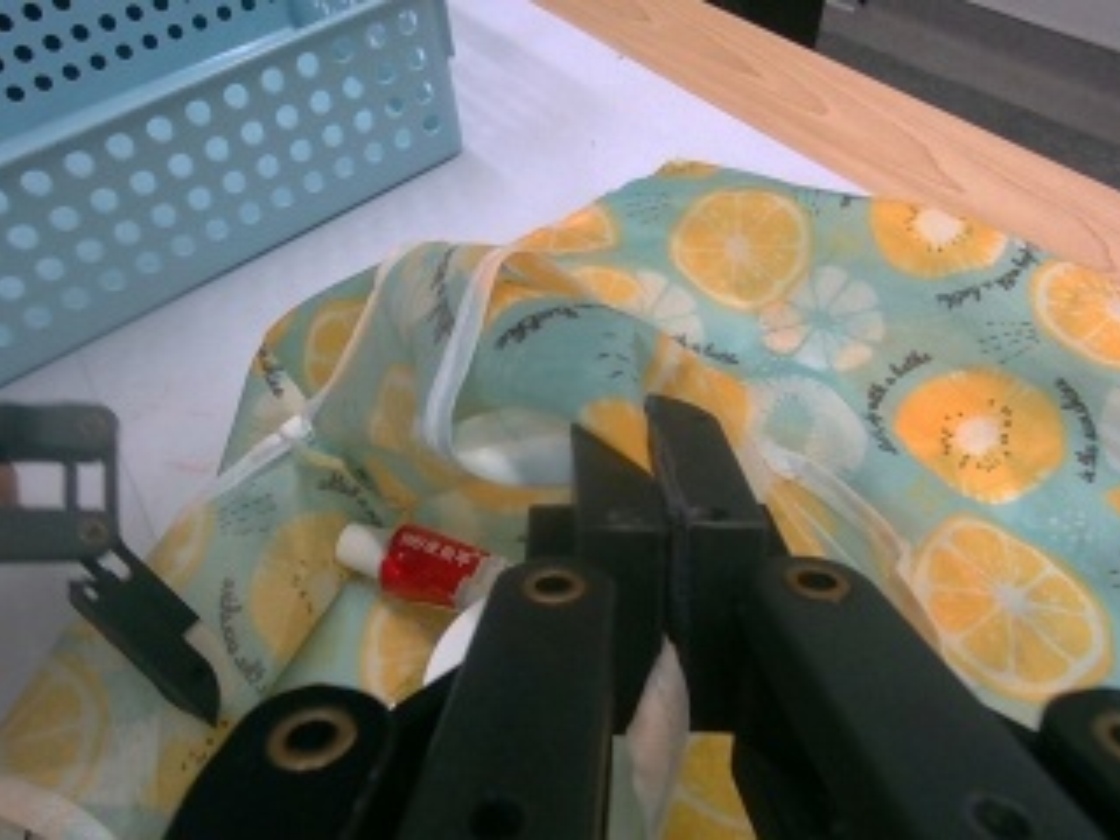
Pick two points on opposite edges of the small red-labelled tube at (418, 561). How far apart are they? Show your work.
Physical size ≈ 2.0 cm
Endpoints: (406, 599), (429, 530)
Size in the image = √((429 - 406)² + (599 - 530)²) = 73 px
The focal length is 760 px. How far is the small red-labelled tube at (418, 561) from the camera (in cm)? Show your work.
Distance = focal length · physical size / size in the image = 760 · 2.0 / 73 = 20.8 cm
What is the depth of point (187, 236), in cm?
30.3
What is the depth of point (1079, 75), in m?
1.39
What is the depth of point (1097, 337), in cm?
23.4
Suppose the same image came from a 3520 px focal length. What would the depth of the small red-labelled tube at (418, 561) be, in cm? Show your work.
Distance = focal length · physical size / size in the image = 3520 · 2.0 / 73 = 96.4 cm
